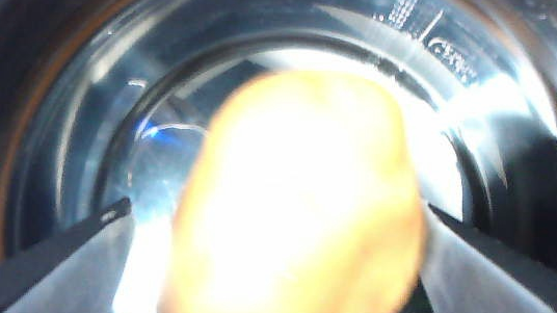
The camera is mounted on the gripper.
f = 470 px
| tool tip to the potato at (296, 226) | 4.1 centimetres |
